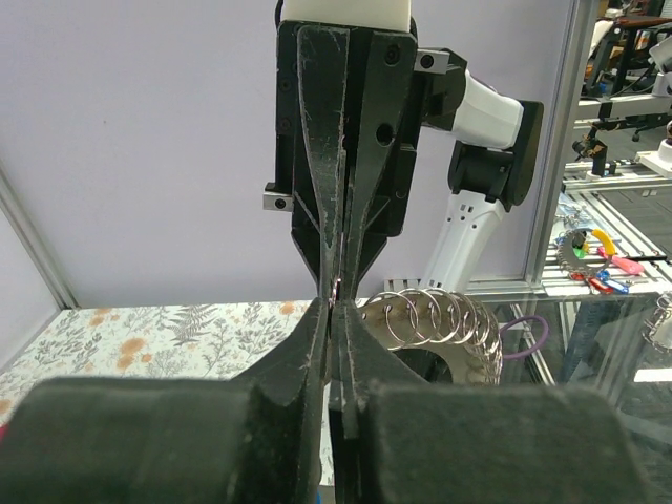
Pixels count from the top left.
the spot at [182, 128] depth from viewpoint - 715 mm
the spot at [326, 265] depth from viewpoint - 159 mm
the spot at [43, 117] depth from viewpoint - 716 mm
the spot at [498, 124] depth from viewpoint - 440 mm
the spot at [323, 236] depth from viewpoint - 162 mm
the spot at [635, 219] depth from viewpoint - 987 mm
